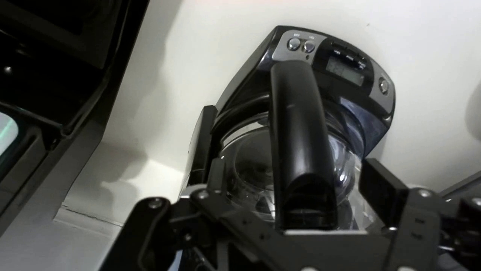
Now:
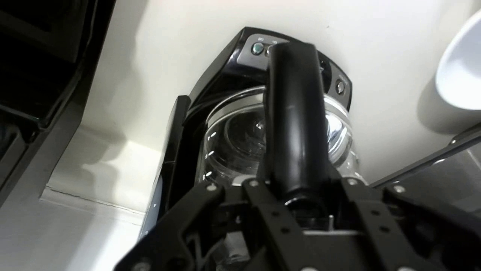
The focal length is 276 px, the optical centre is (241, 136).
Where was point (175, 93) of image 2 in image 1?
[202, 102]
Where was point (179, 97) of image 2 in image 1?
[205, 107]
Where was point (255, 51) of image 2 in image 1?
[292, 46]
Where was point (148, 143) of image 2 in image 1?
[170, 162]
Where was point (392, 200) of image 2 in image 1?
on the gripper
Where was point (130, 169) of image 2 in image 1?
[151, 189]
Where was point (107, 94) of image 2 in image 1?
[131, 107]
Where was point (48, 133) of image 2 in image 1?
[69, 144]
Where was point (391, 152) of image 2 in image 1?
[436, 168]
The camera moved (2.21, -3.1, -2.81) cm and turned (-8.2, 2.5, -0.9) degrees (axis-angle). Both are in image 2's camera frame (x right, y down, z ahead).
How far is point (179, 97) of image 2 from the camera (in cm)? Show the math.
Same point in image 1: (205, 107)
Lens distortion: small
With the camera's turn undone = (205, 107) rotated by (8.2, -2.5, 0.9) degrees = (192, 65)
Parallax in y = 65 - 97 = -32 px
Pixels from centre = 65 - 136 = -71 px
Depth = (focal length * move down - pixels from centre * move ahead) / parallax = (276 * (-3.1) - (-71) * (-2.81)) / (-32) = (-855.6 - 199.51) / (-32) = -1055.11 / (-32) = 33.0 cm
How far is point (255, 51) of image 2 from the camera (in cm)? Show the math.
Same point in image 1: (292, 46)
Lens distortion: small
With the camera's turn undone = (292, 46) rotated by (8.2, -2.5, 0.9) degrees = (284, 1)
Parallax in y = 1 - 51 = -50 px
Pixels from centre = 1 - 136 = -135 px
Depth = (focal length * move down - pixels from centre * move ahead) / parallax = (276 * (-3.1) - (-135) * (-2.81)) / (-50) = (-855.6 - 379.35) / (-50) = -1234.95 / (-50) = 24.7 cm
